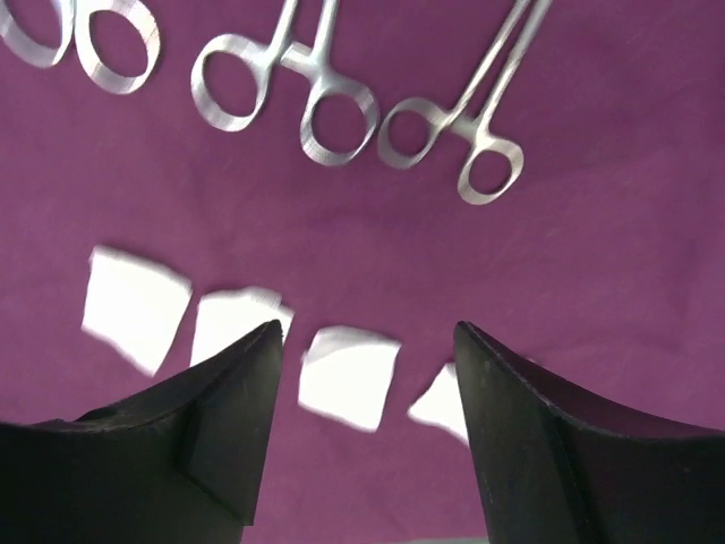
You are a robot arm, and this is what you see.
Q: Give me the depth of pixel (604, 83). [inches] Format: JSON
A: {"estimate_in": 6.2}
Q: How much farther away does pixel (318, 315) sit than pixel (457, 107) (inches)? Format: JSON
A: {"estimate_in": 2.5}
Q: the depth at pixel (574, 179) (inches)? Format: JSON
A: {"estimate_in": 7.0}
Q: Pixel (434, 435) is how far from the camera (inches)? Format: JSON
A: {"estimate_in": 11.0}
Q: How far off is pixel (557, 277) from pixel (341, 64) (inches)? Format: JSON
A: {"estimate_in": 5.2}
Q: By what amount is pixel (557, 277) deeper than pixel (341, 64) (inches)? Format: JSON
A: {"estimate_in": 1.8}
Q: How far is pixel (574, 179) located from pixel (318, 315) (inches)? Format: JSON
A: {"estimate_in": 5.3}
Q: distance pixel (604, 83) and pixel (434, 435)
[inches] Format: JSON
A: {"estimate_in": 8.4}
